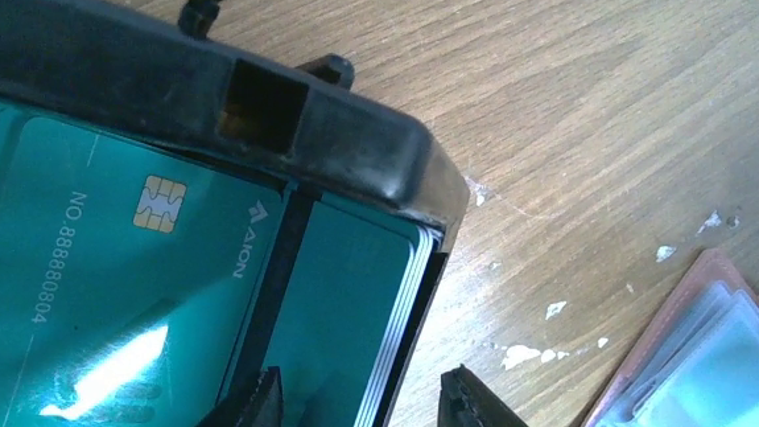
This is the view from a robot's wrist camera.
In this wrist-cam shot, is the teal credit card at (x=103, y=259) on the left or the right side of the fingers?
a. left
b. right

a

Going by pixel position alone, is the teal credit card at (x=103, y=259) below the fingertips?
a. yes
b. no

b

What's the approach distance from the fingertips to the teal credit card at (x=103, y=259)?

18 mm

